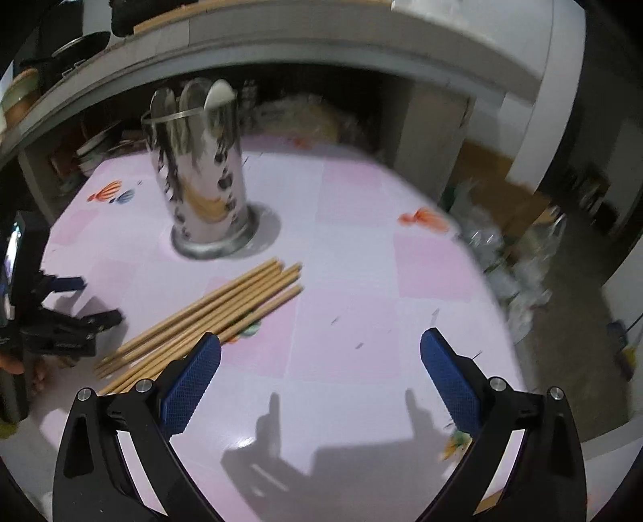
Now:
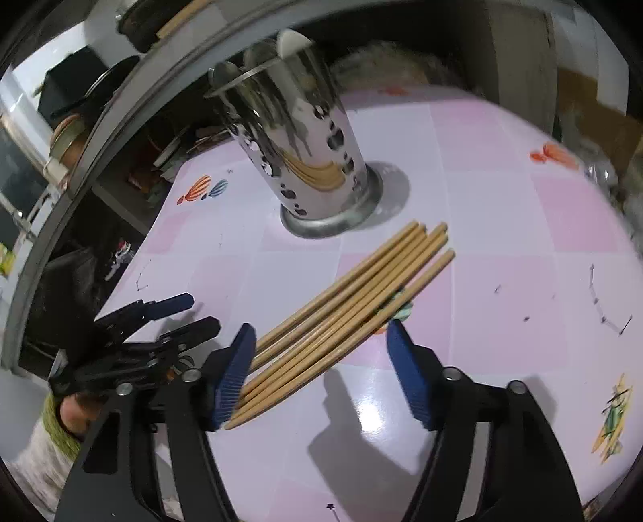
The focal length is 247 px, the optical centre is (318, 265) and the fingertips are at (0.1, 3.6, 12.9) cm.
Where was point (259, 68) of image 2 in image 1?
[186, 112]
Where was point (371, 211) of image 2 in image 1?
[244, 244]
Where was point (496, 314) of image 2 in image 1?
[331, 339]
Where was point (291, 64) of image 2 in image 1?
[211, 115]
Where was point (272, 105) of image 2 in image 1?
[186, 144]
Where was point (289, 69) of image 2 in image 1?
[208, 118]
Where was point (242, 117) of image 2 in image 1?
[161, 147]
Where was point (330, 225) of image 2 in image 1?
[207, 250]
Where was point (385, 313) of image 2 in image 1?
[238, 327]
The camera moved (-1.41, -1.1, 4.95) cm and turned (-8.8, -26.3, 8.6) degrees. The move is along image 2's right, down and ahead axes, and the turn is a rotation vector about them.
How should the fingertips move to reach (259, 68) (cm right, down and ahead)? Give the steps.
In image 1: (186, 112)
Lens distortion: too large to triangulate
Depth by eye: about 11.4 cm
Right of the camera: about -3.7 cm
Down from the camera: about -12.3 cm
From the fingertips = (right, down, depth) - fingertips = (-3.7, -12.3, 11.4) - (0.1, 3.6, 12.9) = (-3.8, -15.9, -1.5) cm
Between the fingers? no
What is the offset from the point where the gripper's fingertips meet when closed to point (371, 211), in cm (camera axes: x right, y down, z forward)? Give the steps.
In image 1: (244, 244)
Lens distortion: too large to triangulate
Depth by eye: about 23.6 cm
Right of the camera: about 5.3 cm
Down from the camera: about -5.3 cm
From the fingertips = (right, down, depth) - fingertips = (5.3, -5.3, 23.6) - (0.1, 3.6, 12.9) = (5.2, -8.9, 10.7) cm
Between the fingers? no
